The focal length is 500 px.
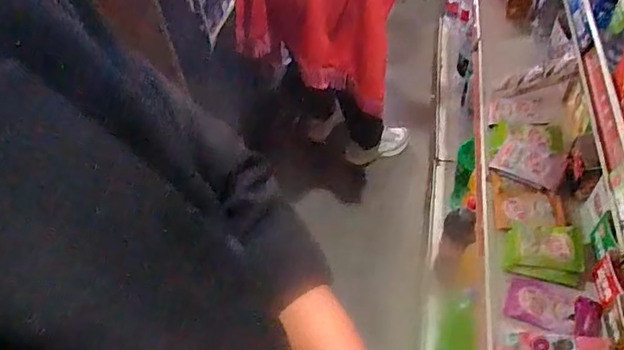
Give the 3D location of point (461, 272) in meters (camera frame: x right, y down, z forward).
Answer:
(0.331, 0.216, 1.105)

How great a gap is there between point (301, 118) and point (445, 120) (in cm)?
51.0

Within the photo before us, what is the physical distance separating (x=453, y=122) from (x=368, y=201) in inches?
15.83

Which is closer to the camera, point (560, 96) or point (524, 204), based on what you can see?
point (524, 204)

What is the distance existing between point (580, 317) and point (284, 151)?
135.0cm

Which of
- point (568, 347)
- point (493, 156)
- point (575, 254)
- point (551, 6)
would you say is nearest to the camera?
point (568, 347)

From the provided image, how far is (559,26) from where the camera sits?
3.682 feet

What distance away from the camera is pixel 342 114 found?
1796 mm

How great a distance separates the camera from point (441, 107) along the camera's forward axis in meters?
1.682

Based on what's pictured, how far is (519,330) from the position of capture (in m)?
0.742

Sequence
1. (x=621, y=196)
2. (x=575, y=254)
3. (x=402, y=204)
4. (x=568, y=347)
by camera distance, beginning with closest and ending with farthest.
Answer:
1. (x=621, y=196)
2. (x=568, y=347)
3. (x=575, y=254)
4. (x=402, y=204)

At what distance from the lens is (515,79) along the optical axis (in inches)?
43.48

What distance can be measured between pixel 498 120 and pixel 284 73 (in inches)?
33.18

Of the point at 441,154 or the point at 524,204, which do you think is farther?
the point at 441,154

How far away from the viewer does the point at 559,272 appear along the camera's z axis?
80.6cm

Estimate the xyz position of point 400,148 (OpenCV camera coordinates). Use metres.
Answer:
(0.323, -0.095, 1.819)

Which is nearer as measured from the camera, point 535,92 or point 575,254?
point 575,254

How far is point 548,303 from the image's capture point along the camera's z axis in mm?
783

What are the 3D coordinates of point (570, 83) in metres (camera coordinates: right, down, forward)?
(0.535, -0.189, 1.036)

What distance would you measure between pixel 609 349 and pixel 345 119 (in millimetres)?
1226

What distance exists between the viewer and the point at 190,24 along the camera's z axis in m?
1.268

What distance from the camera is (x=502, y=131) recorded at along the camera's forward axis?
3.379 ft

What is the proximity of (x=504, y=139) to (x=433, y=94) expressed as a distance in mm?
1138
